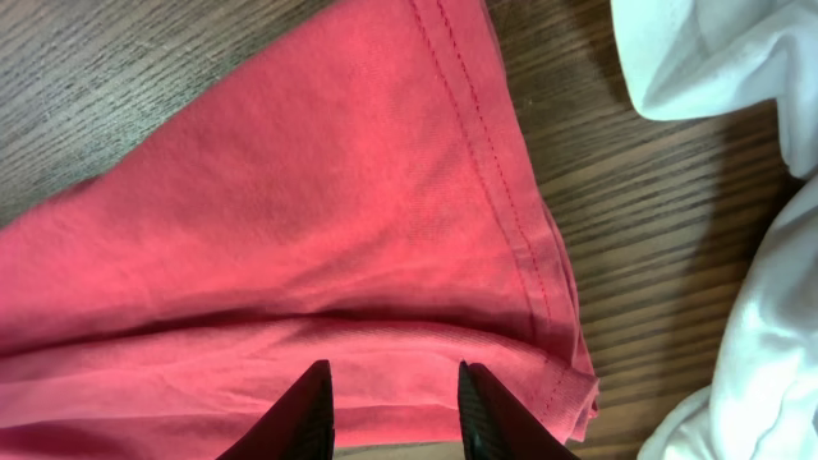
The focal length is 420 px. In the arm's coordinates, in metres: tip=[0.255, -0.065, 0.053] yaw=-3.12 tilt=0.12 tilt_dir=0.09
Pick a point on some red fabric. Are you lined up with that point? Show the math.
Red fabric: pixel (320, 225)
Going straight down, the gripper lands at: (425, 257)
Error right in the picture ≈ -0.038 m
Error up in the picture ≈ 0.010 m
Picture right, in the arm's axes = (cos(yaw), sin(yaw)) = (cos(-3.12), sin(-3.12)) = (-1.000, -0.022)
Picture up, in the arm's axes = (-sin(yaw), cos(yaw)) = (0.022, -1.000)
Move = error right × picture right + error up × picture up = -0.038 × (-1.000, -0.022) + 0.010 × (0.022, -1.000) = (0.038, -0.009) m
Goal = tip + move = (0.255, -0.065) + (0.038, -0.009) = (0.293, -0.074) m
Distance to move = √(0.038² + (-0.009)²) = 0.039 m
Lined up (within 0.02 m)? 0.039 ≥ 0.02, so no
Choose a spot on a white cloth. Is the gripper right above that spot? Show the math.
White cloth: pixel (717, 55)
Going straight down, the gripper lands at: (425, 257)
Error right in the picture ≈ 0.074 m
Error up in the picture ≈ 0.067 m
Picture right, in the arm's axes = (cos(yaw), sin(yaw)) = (cos(-3.12), sin(-3.12)) = (-1.000, -0.022)
Picture up, in the arm's axes = (-sin(yaw), cos(yaw)) = (0.022, -1.000)
Move = error right × picture right + error up × picture up = 0.074 × (-1.000, -0.022) + 0.067 × (0.022, -1.000) = (-0.073, -0.069) m
Goal = tip + move = (0.255, -0.065) + (-0.073, -0.069) = (0.182, -0.134) m
Distance to move = √((-0.073)² + (-0.069)²) = 0.100 m
Lined up (within 0.02 m)? 0.100 ≥ 0.02, so no
